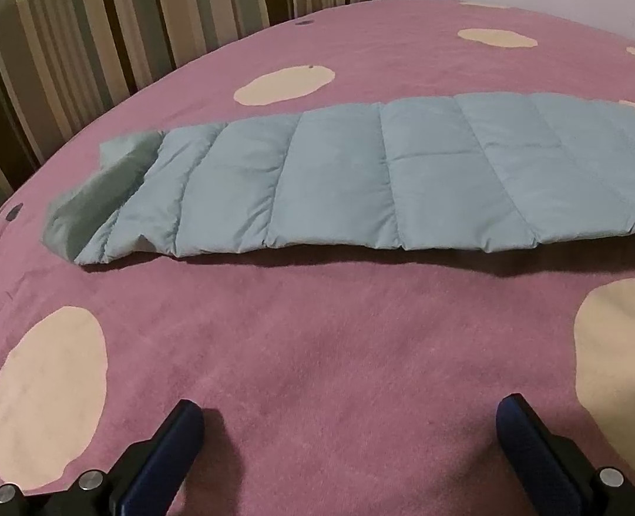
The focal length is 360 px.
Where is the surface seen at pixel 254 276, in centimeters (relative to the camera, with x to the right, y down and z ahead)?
(-2.7, 0.8, 15.0)

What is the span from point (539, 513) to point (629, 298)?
97 millimetres

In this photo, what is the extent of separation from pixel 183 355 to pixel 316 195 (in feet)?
0.293

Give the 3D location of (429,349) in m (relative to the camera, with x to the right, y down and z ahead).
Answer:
(0.037, 0.030, 0.112)

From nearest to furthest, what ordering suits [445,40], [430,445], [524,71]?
1. [430,445]
2. [524,71]
3. [445,40]

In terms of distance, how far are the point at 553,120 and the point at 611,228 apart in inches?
4.34

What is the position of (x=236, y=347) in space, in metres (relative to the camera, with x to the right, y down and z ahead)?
(-0.030, 0.032, 0.127)

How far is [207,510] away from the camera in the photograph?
0.086 meters

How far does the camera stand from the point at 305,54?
1.321 ft

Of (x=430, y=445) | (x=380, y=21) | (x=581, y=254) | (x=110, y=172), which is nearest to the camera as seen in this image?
(x=430, y=445)

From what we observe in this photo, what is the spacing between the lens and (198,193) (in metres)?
0.183

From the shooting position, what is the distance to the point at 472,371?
0.103 metres

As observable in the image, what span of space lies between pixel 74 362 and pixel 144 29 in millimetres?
589

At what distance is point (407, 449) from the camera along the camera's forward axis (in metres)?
0.091

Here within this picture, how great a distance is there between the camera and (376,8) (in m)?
0.613

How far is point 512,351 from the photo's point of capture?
10.4 cm

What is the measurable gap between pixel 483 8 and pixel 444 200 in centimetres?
67.5

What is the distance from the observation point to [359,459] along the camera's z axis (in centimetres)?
9.2

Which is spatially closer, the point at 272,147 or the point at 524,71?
the point at 272,147

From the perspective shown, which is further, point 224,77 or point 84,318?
point 224,77

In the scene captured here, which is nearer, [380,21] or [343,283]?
[343,283]

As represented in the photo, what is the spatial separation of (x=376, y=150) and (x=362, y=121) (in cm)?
4.0

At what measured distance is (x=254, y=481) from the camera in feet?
0.302
